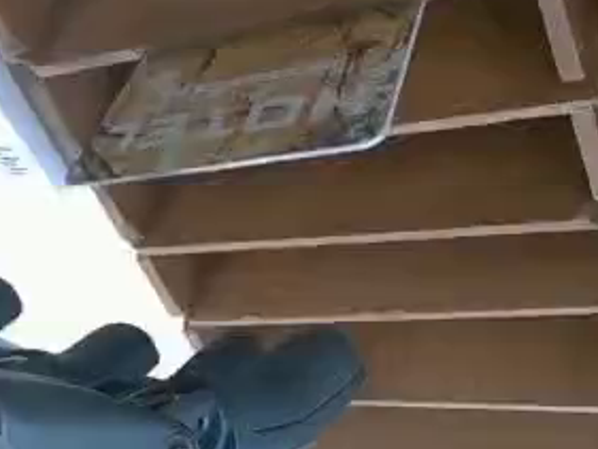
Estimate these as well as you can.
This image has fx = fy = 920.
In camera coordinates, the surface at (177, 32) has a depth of 6.7 inches.
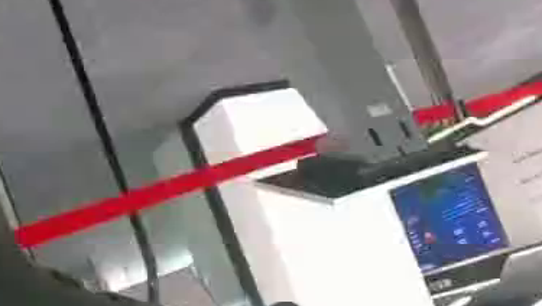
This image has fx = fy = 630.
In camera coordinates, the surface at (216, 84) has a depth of 136.8 inches.
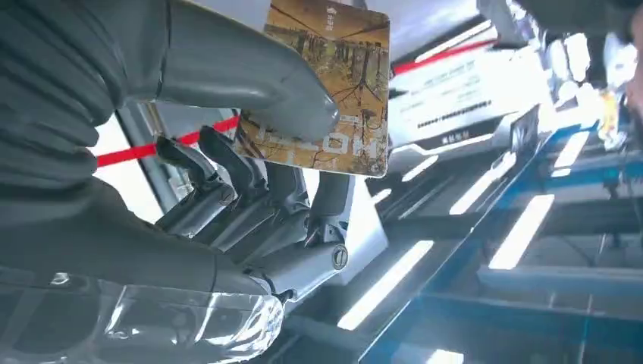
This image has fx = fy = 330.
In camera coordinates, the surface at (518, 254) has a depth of 109.4 inches.
